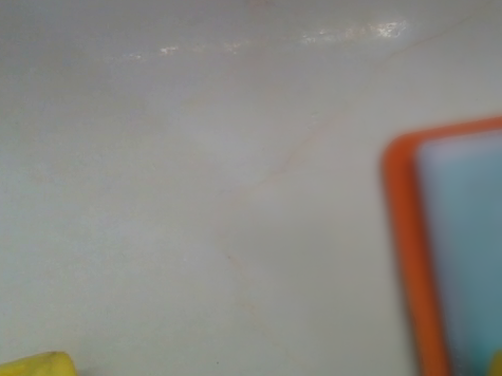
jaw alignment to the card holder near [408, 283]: right: 0.031 m; up: 0.013 m
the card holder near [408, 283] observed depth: 0.102 m
